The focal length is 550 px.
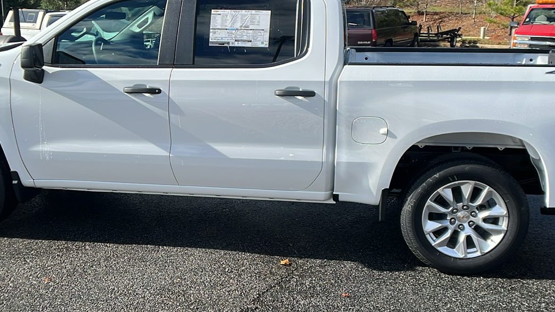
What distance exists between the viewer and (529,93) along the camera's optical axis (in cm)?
353

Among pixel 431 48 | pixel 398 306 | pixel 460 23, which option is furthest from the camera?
pixel 460 23

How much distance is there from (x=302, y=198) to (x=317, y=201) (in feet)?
0.37

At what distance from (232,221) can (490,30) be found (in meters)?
27.5

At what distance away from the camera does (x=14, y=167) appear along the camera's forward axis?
4.22 metres

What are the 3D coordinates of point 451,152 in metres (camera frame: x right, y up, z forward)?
(1.24, 0.02, 3.96)

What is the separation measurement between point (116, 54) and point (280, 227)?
197 cm

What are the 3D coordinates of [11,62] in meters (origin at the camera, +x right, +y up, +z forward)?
(-2.01, 0.71, 4.08)

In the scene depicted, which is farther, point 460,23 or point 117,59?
point 460,23

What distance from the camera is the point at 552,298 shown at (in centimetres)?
363

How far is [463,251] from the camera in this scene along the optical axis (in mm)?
3855

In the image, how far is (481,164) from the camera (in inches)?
148

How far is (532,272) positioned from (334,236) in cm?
149

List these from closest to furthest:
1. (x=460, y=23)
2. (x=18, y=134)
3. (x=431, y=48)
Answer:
(x=18, y=134), (x=431, y=48), (x=460, y=23)

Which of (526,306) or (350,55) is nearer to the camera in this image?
(526,306)

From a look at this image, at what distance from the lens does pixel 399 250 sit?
4312 millimetres

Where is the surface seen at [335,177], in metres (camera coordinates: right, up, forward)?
(0.41, -0.15, 3.88)

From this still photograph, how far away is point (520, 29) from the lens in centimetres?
1707

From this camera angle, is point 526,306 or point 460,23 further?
point 460,23

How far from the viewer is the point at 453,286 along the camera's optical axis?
376cm

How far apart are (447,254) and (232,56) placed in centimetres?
205

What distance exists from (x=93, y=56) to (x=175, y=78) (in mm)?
703

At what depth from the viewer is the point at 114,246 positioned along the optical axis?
14.1ft
